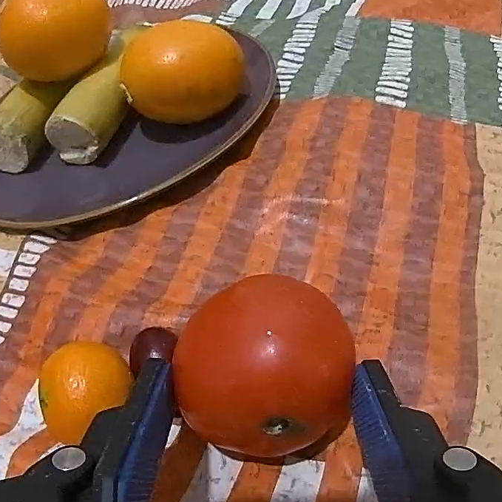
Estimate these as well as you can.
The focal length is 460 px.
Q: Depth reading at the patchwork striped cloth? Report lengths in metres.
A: 0.189 meters
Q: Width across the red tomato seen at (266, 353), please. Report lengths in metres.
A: 0.046 meters
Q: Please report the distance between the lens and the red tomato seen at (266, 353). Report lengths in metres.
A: 0.102 meters
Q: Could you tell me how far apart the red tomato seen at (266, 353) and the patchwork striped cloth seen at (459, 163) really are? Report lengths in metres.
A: 0.140 meters
